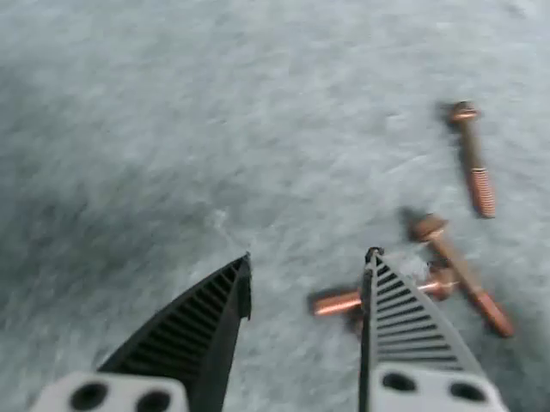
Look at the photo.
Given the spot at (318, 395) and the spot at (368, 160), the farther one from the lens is the spot at (368, 160).
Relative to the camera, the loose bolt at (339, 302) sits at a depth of 7.5 inches.
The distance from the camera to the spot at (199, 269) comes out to 7.4 inches.
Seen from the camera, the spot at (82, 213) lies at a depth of 7.4 inches.
